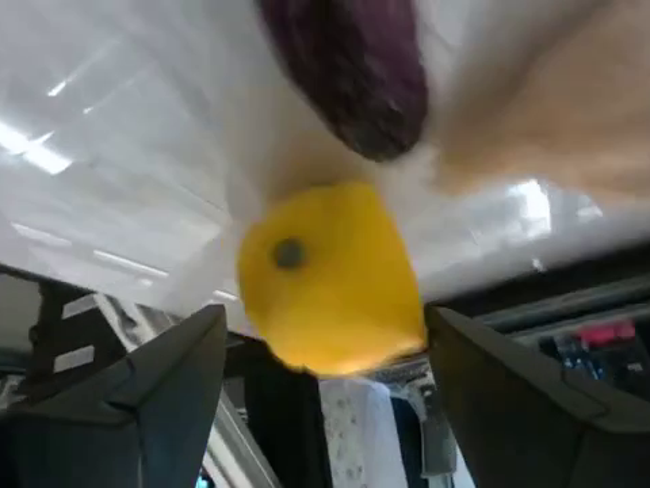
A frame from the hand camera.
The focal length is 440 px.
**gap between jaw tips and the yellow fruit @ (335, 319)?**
Roughly 1.2 cm.

